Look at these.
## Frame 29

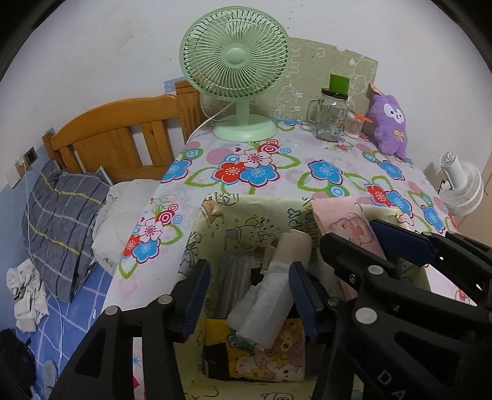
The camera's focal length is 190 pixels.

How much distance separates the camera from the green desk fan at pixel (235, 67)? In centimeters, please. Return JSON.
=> {"answer_cm": 26.8}
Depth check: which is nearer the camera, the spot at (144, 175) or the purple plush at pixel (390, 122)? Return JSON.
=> {"answer": "purple plush at pixel (390, 122)"}
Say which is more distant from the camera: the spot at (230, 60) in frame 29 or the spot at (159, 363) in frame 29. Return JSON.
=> {"answer": "spot at (230, 60) in frame 29"}
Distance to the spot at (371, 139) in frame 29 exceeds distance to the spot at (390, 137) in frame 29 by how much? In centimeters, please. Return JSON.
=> {"answer_cm": 8.6}
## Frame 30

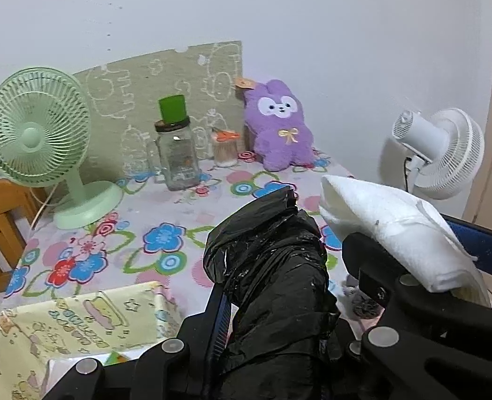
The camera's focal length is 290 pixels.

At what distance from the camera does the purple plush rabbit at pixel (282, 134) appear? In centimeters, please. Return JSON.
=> {"answer_cm": 60.4}
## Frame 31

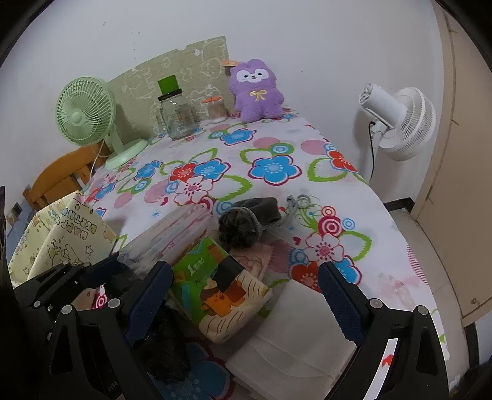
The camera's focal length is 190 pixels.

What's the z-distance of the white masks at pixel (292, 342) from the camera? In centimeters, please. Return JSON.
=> {"answer_cm": 10.1}
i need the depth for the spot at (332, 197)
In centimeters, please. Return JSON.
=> {"answer_cm": 21.8}
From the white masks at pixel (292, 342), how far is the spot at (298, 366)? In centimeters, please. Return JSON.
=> {"answer_cm": 1.9}
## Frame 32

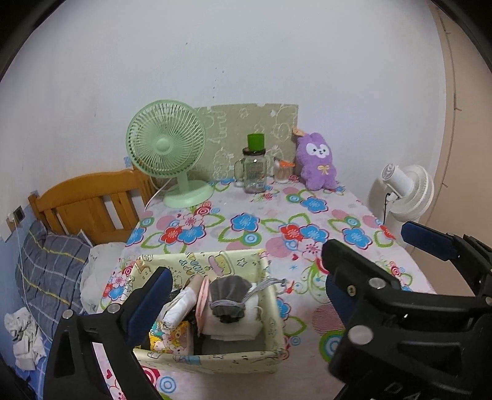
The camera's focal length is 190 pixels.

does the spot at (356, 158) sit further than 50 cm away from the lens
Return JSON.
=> {"answer": true}
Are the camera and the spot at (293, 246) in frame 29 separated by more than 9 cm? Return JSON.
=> {"answer": true}
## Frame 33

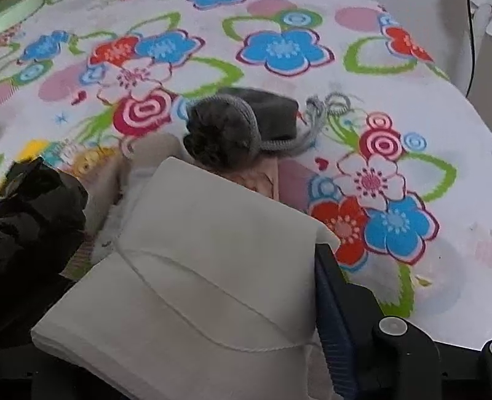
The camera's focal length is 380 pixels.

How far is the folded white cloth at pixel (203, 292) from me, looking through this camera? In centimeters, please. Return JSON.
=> {"answer_cm": 8.6}
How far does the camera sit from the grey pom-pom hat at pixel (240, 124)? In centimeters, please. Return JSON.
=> {"answer_cm": 18.3}
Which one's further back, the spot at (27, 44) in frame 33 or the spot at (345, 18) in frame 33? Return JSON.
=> {"answer": "spot at (27, 44) in frame 33"}
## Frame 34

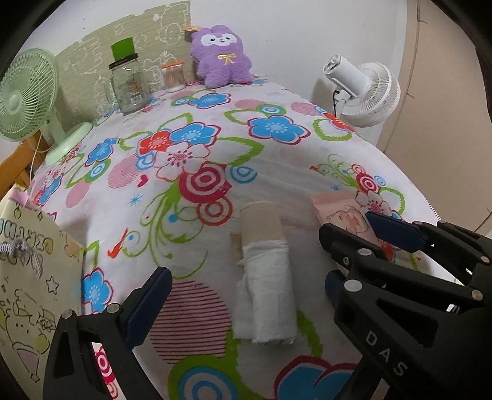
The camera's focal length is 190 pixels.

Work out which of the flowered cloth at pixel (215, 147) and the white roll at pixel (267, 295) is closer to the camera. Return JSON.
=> {"answer": "white roll"}
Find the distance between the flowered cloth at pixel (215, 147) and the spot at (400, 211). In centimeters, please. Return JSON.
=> {"answer_cm": 21.3}
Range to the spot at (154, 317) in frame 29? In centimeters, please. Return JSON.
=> {"answer_cm": 6.2}
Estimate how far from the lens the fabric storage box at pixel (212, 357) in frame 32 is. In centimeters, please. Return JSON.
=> {"answer_cm": 14.0}
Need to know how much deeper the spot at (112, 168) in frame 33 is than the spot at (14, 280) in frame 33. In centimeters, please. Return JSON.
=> {"answer_cm": 9.8}
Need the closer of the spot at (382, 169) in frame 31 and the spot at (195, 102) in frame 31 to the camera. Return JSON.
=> {"answer": "spot at (195, 102) in frame 31"}
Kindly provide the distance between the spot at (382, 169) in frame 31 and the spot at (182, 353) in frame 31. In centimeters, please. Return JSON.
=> {"answer_cm": 108.0}
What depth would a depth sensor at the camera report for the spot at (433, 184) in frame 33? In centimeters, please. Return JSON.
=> {"answer_cm": 19.4}
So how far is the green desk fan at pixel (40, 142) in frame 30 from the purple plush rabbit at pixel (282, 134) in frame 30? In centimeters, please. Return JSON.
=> {"answer_cm": 47.2}
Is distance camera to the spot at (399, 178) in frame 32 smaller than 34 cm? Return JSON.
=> {"answer": false}
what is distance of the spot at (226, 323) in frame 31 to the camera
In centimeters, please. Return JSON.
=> {"answer_cm": 10.9}
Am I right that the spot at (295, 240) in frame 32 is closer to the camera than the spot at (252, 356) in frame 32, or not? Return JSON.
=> {"answer": false}
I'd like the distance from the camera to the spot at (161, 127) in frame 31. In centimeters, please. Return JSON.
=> {"answer_cm": 59.4}
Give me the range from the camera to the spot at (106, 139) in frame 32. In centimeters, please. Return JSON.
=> {"answer_cm": 55.2}
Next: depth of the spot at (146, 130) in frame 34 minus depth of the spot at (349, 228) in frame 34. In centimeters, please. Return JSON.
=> {"answer_cm": 13.2}
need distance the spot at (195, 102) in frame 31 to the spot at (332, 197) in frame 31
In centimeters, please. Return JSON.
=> {"answer_cm": 55.4}
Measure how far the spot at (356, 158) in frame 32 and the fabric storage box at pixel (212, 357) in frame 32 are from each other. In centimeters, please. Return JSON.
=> {"answer_cm": 87.8}
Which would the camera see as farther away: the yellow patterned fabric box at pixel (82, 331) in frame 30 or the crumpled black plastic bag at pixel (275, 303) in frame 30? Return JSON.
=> {"answer": "yellow patterned fabric box"}
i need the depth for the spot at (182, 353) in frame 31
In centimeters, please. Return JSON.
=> {"answer_cm": 11.0}
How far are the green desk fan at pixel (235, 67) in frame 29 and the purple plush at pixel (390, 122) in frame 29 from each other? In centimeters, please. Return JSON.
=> {"answer_cm": 46.7}
